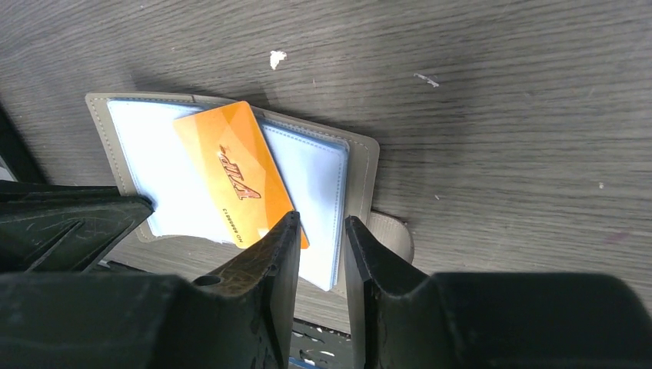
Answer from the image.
Is the orange card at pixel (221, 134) inside 3cm of the manipulator's finger tips?
no

